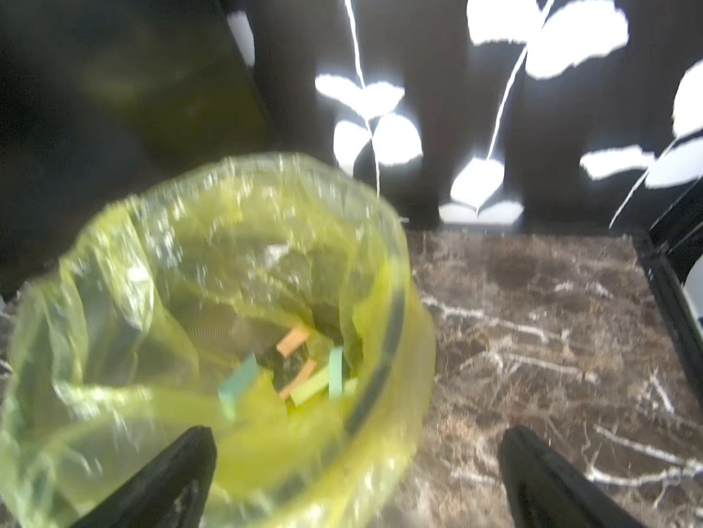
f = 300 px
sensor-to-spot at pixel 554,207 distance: 50 centimetres.
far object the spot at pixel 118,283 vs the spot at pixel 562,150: The spot at pixel 562,150.
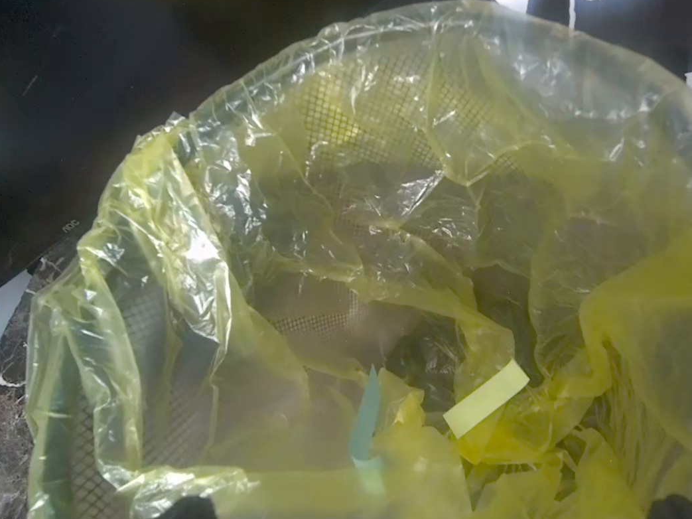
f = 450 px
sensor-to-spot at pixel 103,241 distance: 20 centimetres.
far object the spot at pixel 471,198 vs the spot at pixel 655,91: The spot at pixel 471,198.
